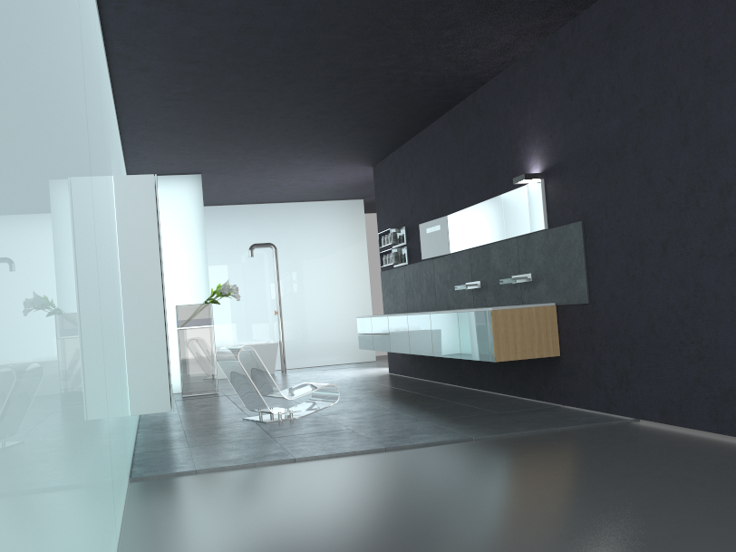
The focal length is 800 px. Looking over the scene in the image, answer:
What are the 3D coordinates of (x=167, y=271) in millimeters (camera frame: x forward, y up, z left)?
(13719, 78, 3456)

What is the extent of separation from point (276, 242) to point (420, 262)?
20.7 feet

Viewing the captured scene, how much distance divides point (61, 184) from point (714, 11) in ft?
16.8

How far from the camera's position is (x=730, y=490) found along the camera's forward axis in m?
4.55

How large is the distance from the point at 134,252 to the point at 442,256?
535cm

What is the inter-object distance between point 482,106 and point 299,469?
561 centimetres

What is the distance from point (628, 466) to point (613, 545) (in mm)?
1780

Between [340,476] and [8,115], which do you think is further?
[340,476]

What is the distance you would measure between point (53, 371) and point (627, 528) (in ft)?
9.70

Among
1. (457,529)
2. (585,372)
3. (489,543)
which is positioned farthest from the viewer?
(585,372)

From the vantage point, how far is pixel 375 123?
37.5 feet

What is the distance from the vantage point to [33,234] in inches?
76.0

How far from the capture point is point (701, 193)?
6.22 m

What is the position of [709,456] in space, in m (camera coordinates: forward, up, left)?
(5.51, -1.23, -2.31)

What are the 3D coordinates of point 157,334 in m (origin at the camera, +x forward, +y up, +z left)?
(7.36, -0.55, 1.95)

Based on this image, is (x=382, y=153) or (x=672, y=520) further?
(x=382, y=153)

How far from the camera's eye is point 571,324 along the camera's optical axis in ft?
26.9

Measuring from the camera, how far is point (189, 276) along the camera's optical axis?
13816 mm

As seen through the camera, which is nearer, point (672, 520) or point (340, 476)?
point (672, 520)

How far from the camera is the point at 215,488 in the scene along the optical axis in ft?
18.4

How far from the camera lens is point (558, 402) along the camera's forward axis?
8.56 meters

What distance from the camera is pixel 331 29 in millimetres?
7534

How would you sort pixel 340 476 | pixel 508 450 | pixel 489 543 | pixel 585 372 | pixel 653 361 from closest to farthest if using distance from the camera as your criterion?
pixel 489 543, pixel 340 476, pixel 508 450, pixel 653 361, pixel 585 372
